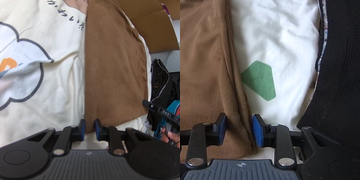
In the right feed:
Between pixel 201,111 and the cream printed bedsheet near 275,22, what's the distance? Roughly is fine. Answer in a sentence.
The distance is about 7 in.

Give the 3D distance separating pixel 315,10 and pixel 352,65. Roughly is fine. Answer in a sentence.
They're about 6 in apart.

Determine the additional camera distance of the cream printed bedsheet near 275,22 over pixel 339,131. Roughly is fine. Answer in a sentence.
The gap is 4 in.

